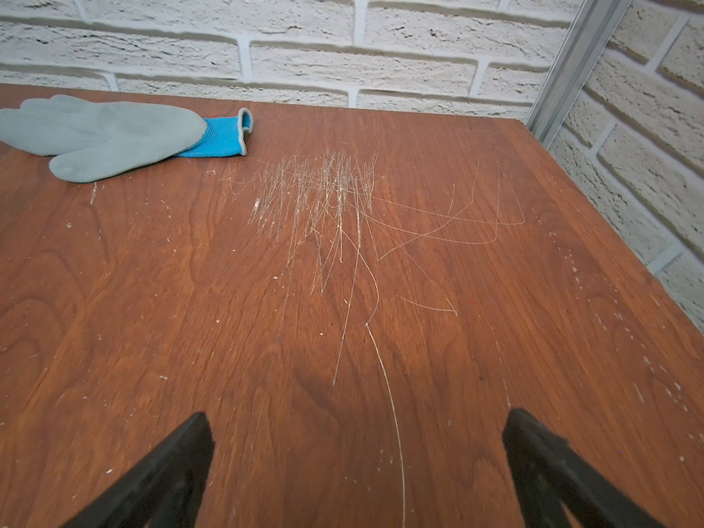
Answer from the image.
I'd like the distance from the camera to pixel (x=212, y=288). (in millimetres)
215
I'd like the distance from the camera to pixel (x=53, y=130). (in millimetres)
287
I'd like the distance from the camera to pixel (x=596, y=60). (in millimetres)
362
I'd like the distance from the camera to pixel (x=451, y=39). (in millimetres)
371
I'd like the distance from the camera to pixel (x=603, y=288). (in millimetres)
241
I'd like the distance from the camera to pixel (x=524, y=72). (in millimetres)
401
